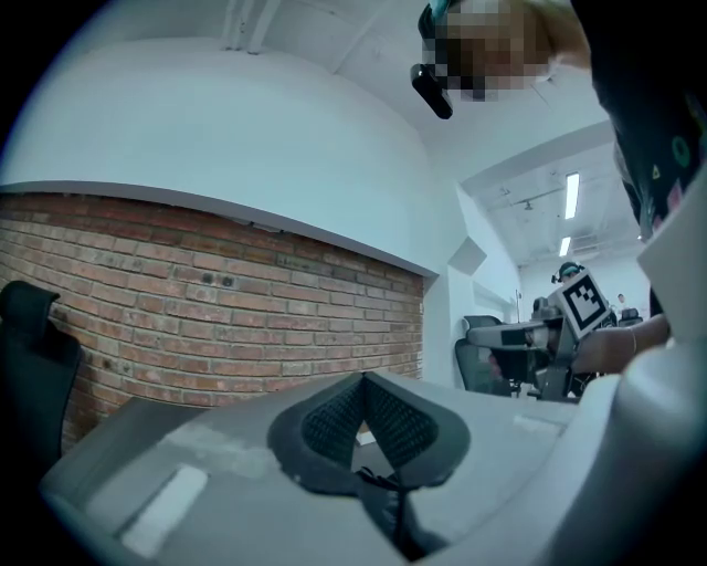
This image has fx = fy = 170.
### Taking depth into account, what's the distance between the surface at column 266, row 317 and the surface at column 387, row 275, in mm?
About 626 millimeters, straight-line.

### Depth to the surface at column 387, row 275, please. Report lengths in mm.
Looks like 899 millimeters.

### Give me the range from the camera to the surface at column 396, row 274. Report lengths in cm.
It's roughly 94.1 centimeters from the lens.

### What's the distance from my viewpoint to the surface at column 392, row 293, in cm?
It's 90.2 centimeters away.

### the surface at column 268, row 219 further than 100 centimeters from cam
no

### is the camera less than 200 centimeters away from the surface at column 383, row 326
yes

